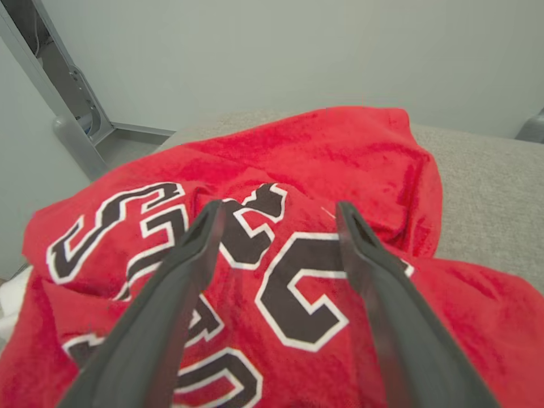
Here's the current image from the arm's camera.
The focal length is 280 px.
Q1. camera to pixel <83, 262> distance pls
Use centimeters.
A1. Approximately 11.7 centimetres.

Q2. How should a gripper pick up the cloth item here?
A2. Pinch a raised fold and lift gently

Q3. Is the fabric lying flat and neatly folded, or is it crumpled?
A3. Crumpled and bunched up

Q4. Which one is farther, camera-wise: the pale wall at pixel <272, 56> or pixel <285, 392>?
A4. The pale wall at pixel <272, 56>.

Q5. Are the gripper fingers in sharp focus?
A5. No, the gripper fingers look blurry, while the cloth behind them is sharper.

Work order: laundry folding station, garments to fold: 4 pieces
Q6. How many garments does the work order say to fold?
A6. 4 pieces

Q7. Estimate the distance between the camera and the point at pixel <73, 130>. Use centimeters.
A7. Approximately 49.3 centimetres.

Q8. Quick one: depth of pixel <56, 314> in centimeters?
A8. Approximately 10.4 centimetres.

